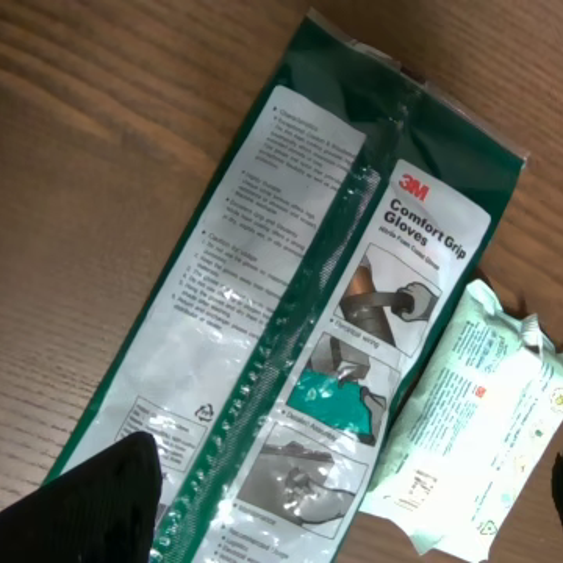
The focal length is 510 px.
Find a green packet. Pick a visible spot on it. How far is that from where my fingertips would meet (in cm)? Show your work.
Where the fingertips would meet: at (348, 462), depth ≈ 9.5 cm
Green packet: at (265, 368), depth ≈ 23.7 cm
Forward = object depth - fingertip depth = 23.7 - 9.5 = 14.2 cm
Right of the fingertips ≈ -4.0 cm
Down from the fingertips ≈ 0.6 cm
Total distance = √(forward² + right² + down²) = √(14.2² + (-4.0)² + 0.6²) = 14.8 cm
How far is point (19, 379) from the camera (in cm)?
22.5
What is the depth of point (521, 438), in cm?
25.9
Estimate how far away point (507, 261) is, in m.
0.284
